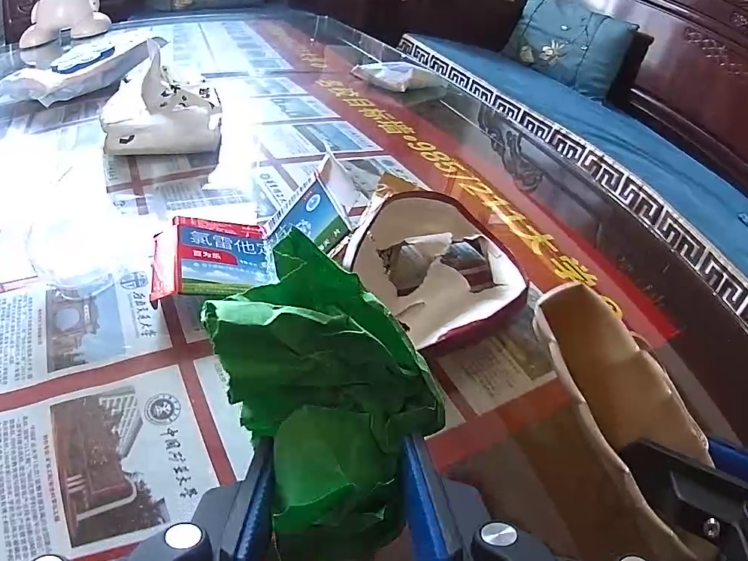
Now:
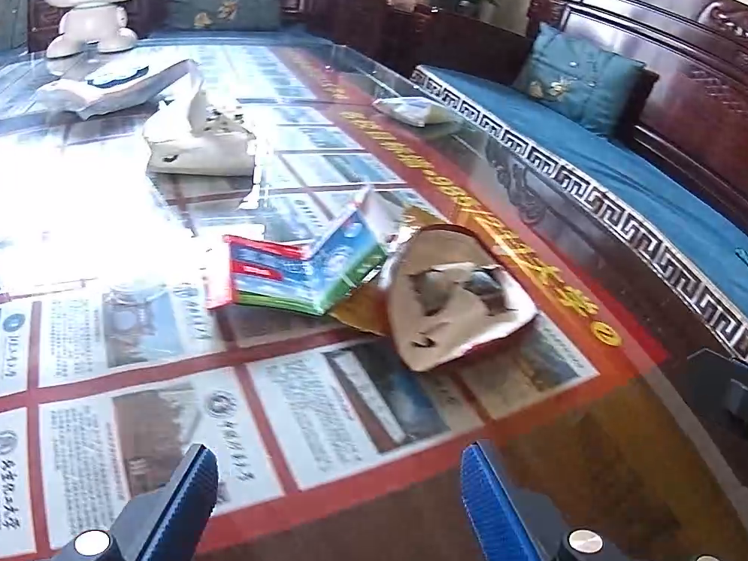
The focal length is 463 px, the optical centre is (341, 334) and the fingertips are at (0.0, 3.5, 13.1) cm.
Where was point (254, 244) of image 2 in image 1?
[206, 225]
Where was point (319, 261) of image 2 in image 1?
[278, 239]
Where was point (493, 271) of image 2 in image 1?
[476, 241]
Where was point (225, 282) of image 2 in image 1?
[171, 269]
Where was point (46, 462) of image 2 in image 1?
out of view
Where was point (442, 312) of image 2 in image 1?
[417, 291]
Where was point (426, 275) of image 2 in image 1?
[399, 250]
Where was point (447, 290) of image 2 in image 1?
[424, 266]
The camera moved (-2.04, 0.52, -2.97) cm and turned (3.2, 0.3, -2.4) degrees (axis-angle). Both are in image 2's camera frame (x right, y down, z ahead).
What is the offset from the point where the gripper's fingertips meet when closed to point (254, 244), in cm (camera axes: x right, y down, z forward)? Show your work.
Same point in image 1: (206, 225)
Lens distortion: too large to triangulate
Estimated depth: about 27.6 cm
Right of the camera: about -5.3 cm
Down from the camera: about -5.5 cm
From the fingertips = (right, down, depth) - fingertips = (-5.3, -5.5, 27.6) - (0.0, 3.5, 13.1) = (-5.3, -9.0, 14.5) cm
Is that point where the fingertips would close? no
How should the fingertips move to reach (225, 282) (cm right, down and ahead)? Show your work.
Same point in image 1: (171, 269)
Lens distortion: too large to triangulate
Estimated depth: about 24.2 cm
Right of the camera: about -6.2 cm
Down from the camera: about -2.8 cm
From the fingertips = (right, down, depth) - fingertips = (-6.2, -2.8, 24.2) - (0.0, 3.5, 13.1) = (-6.2, -6.3, 11.1) cm
Is that point where the fingertips would close? no
